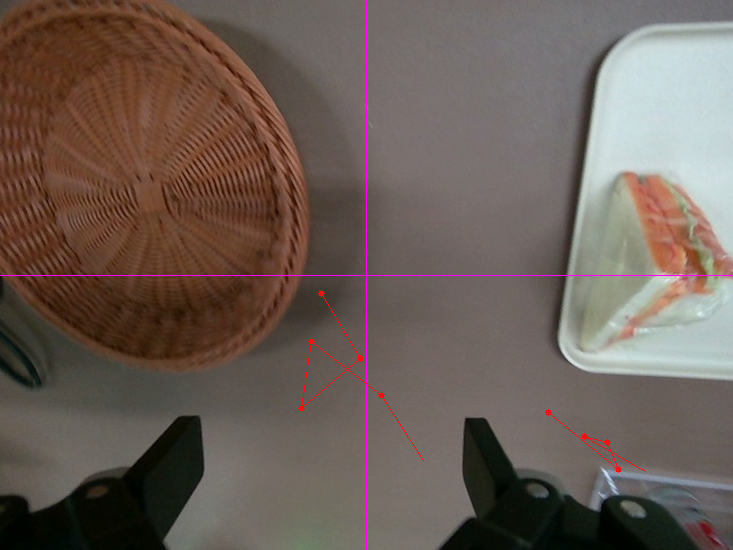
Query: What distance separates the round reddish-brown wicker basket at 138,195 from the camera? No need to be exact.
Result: About 382 millimeters.
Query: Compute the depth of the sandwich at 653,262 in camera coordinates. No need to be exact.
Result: About 261 millimeters.
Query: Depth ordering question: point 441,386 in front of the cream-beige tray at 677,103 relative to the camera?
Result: No.
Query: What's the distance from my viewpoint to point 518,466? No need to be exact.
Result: About 441 millimeters.
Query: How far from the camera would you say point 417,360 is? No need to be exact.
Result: About 416 millimeters.
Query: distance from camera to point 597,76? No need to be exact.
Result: About 317 millimeters.
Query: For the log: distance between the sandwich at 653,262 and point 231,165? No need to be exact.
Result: About 310 millimeters.
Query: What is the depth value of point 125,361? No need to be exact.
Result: About 396 millimeters.
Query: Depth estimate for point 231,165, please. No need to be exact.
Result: About 363 millimeters.
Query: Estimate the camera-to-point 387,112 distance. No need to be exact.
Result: About 346 millimeters.
